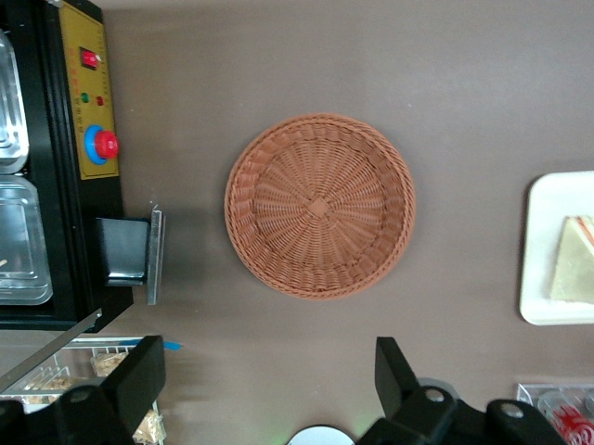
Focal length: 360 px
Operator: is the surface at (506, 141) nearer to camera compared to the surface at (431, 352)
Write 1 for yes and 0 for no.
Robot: 1
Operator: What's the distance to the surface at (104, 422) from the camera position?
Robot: 8.9 centimetres.
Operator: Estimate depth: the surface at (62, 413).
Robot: 9.7 centimetres.
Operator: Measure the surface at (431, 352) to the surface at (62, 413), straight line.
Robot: 67.1 centimetres.
